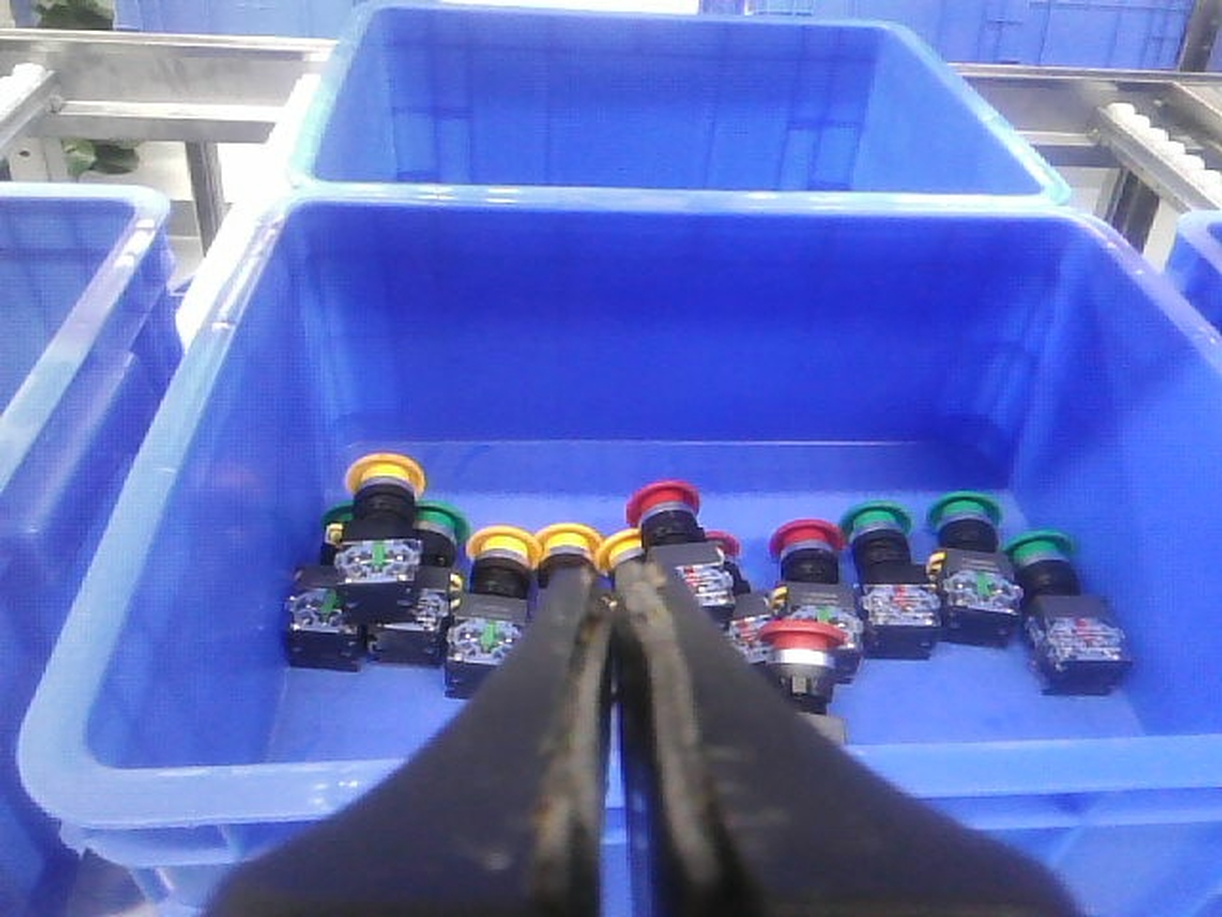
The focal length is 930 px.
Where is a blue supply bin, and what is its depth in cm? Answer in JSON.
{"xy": [506, 100], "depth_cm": 76.0}
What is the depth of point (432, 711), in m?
0.427
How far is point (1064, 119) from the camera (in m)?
1.164
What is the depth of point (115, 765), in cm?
25.7
